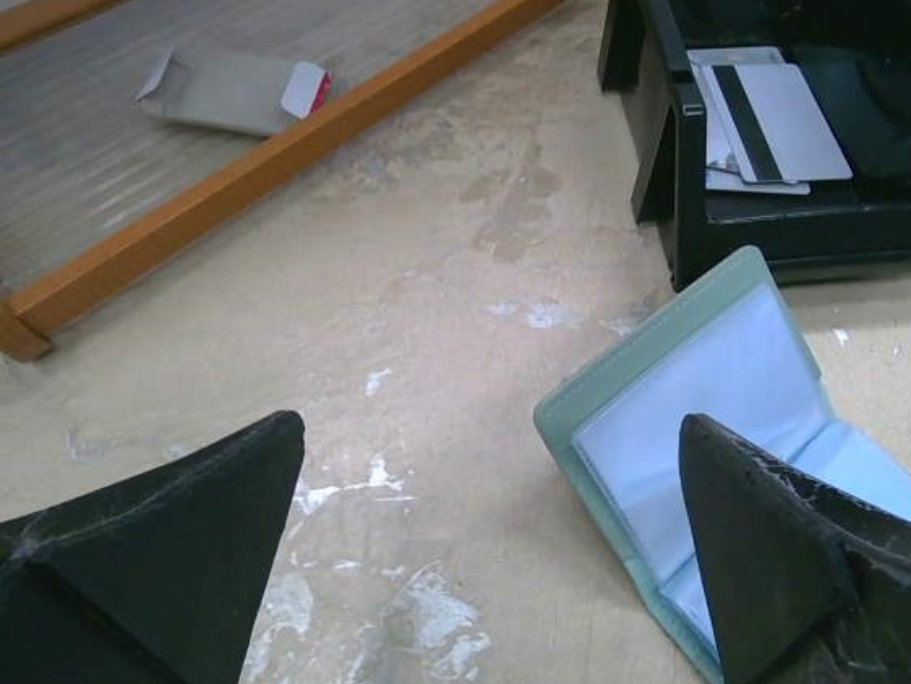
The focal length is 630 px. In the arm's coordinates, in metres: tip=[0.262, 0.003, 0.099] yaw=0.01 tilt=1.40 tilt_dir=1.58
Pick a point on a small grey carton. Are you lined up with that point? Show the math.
Small grey carton: pixel (229, 88)
Going straight down, the gripper lands at: (501, 526)
Offset right in the picture: about -0.138 m
Offset up in the picture: about 0.204 m
Picture right, in the arm's axes = (cos(yaw), sin(yaw)) = (cos(0.01), sin(0.01)) = (1.000, 0.010)
Picture up, in the arm's axes = (-sin(yaw), cos(yaw)) = (-0.010, 1.000)
Move = offset right * picture right + offset up * picture up = -0.138 * (1.000, 0.010) + 0.204 * (-0.010, 1.000) = (-0.140, 0.203) m
Target = tip + move = (0.262, 0.003) + (-0.140, 0.203) = (0.122, 0.206) m
Length of the move = sqrt((-0.140)^2 + 0.203^2) = 0.247 m
Lined up (within 0.02 m)? 0.247 >= 0.02, so no
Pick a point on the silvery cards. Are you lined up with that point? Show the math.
Silvery cards: pixel (762, 114)
Going straight down, the gripper lands at: (501, 526)
Offset right in the picture: about 0.128 m
Offset up in the picture: about 0.201 m
Picture right, in the arm's axes = (cos(yaw), sin(yaw)) = (cos(0.01), sin(0.01)) = (1.000, 0.010)
Picture up, in the arm's axes = (-sin(yaw), cos(yaw)) = (-0.010, 1.000)
Move = offset right * picture right + offset up * picture up = 0.128 * (1.000, 0.010) + 0.201 * (-0.010, 1.000) = (0.126, 0.202) m
Target = tip + move = (0.262, 0.003) + (0.126, 0.202) = (0.388, 0.205) m
Length of the move = sqrt(0.126^2 + 0.202^2) = 0.238 m
Lined up (within 0.02 m)? 0.238 >= 0.02, so no
